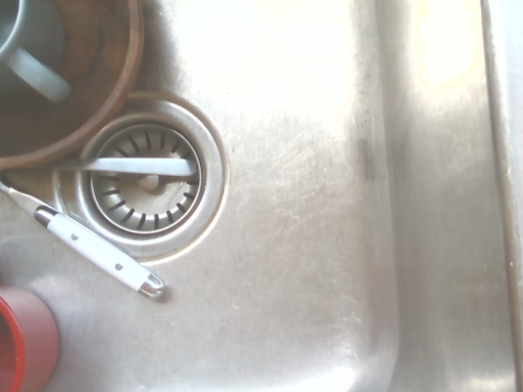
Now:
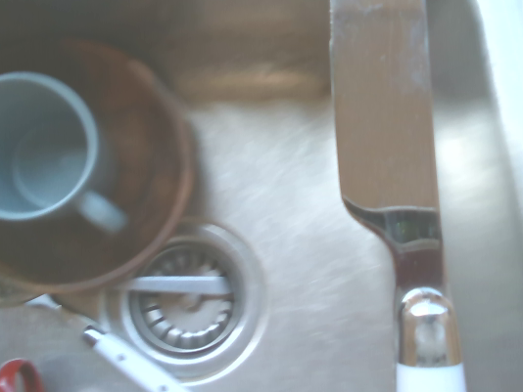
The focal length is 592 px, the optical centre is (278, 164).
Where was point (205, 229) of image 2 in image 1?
[163, 105]
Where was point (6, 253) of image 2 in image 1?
out of view
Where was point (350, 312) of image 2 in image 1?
[316, 188]
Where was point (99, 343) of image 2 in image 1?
[51, 223]
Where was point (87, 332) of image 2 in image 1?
[39, 212]
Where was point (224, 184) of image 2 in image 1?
[181, 56]
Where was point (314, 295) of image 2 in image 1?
[279, 172]
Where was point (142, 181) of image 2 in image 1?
[90, 52]
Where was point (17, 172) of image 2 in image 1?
out of view
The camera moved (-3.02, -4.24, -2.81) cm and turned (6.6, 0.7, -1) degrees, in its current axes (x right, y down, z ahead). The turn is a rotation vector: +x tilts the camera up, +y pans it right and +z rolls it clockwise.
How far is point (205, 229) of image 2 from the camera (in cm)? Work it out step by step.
Match in image 1: (163, 105)
Lens distortion: small
Without the rotation = (163, 105) rotated by (-6.6, -0.7, 1) degrees = (157, 171)
Shift in y = 171 - 229 = -58 px
Pixels from centre = 171 - 164 = 7 px
Depth = (focal length × move down - pixels from centre × move ahead) / shift = (592 × (-4.24) - 7 × (-2.81)) / (-58) = (-2510.08 - (-19.67)) / (-58) = -2490.41 / (-58) = 42.9 cm
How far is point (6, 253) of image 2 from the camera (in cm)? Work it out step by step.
Match in image 1: out of view, so can't triangulate
Depth by eye ≈ 39.5 cm
